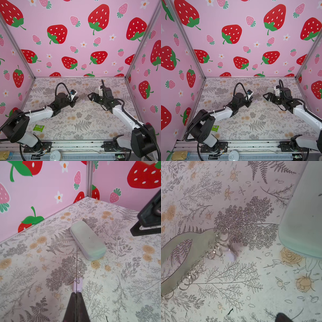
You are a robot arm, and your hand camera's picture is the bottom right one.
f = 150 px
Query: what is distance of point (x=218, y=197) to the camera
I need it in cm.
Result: About 32.6 cm.
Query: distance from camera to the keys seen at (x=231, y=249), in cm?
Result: About 29.1 cm.
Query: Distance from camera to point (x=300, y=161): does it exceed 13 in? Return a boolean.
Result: False
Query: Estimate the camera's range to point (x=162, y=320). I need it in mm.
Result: About 353 mm.
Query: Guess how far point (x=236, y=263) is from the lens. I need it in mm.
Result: About 282 mm.
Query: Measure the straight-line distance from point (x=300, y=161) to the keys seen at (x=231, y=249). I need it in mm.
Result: About 171 mm.
